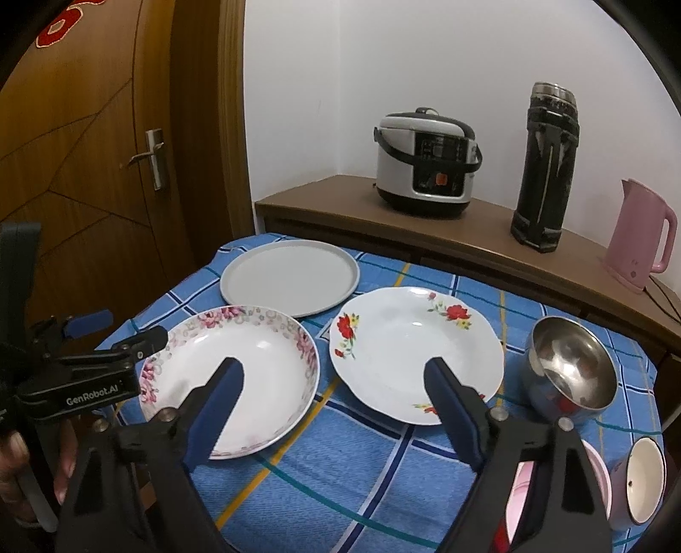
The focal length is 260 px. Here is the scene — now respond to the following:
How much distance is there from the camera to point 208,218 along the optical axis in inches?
21.67

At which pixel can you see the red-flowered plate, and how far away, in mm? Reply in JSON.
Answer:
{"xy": [404, 340], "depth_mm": 273}

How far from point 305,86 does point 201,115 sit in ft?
1.02

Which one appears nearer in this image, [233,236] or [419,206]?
[419,206]

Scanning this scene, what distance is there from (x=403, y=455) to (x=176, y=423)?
0.18m

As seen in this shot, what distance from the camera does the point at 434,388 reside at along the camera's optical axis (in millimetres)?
97

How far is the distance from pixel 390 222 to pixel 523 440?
0.43 metres

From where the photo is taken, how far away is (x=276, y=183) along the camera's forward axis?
0.60m

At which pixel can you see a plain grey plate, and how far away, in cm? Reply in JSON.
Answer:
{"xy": [289, 281], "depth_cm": 37.1}

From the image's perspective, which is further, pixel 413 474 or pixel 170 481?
pixel 413 474

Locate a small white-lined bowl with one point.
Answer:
[645, 480]

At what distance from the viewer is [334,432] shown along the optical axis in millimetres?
192

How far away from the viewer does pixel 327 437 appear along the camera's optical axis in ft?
0.62

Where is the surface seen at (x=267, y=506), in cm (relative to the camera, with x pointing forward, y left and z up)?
(13.4, 4.7, -15.5)

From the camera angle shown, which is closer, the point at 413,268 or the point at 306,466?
the point at 306,466

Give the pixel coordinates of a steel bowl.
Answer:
(570,365)

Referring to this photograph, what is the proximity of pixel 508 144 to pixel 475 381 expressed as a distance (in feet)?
2.28

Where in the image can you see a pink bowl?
(599, 471)

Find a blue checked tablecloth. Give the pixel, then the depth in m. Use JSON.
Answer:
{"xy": [341, 459], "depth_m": 0.171}

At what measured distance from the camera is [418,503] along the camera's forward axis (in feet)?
0.45

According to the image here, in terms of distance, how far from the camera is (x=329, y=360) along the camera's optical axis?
10.09 inches

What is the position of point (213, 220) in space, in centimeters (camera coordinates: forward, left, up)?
(54.3, 27.7, 16.4)

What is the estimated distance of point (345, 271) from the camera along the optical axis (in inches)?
15.44
